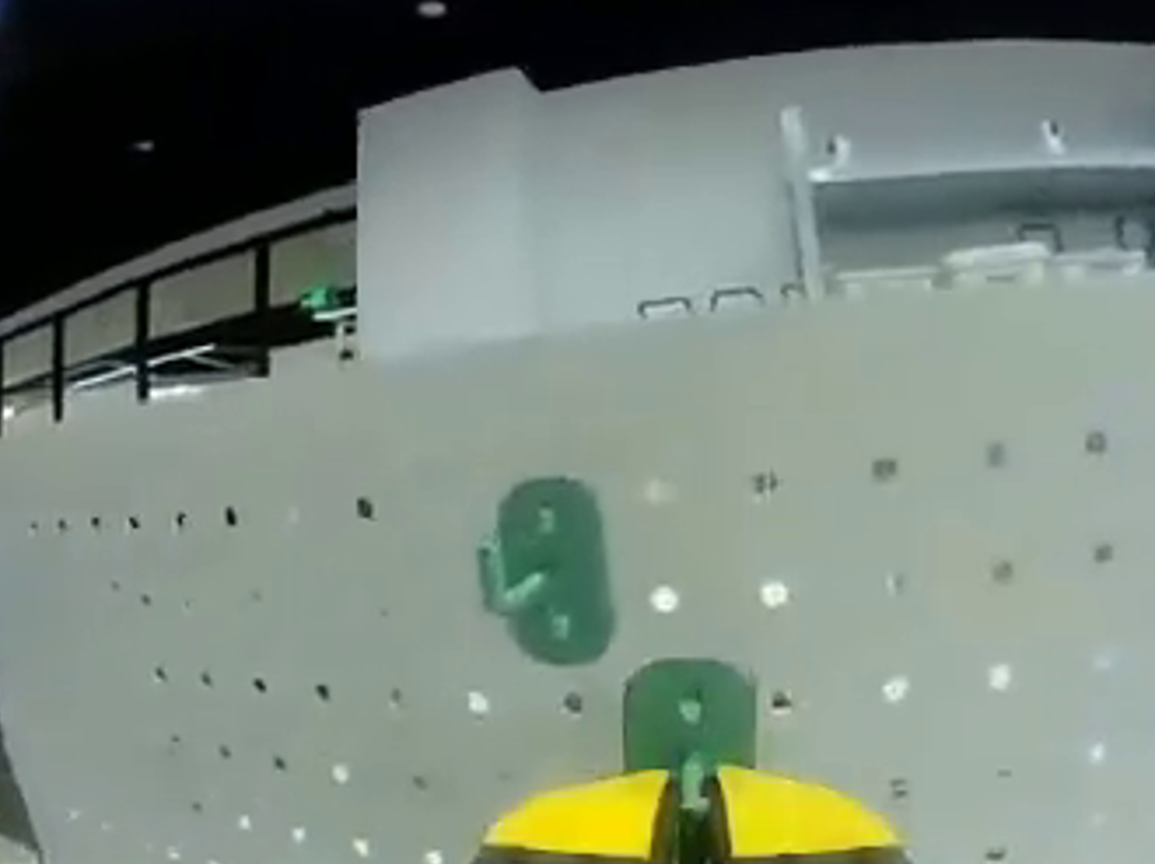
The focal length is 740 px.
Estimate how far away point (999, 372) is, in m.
0.15
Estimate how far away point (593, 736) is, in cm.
16.8
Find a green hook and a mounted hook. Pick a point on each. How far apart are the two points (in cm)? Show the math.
Green hook: pixel (687, 708), depth ≈ 12.9 cm
Mounted hook: pixel (547, 568), depth ≈ 16.9 cm
Gap across the image ≈ 3.7 cm
Depth gap = 16.9 - 12.9 = 4.0 cm
Distance = √(gap across the image² + depth gap²) = √(3.7² + 4.0²) = 5.4 cm
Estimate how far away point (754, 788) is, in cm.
10.3
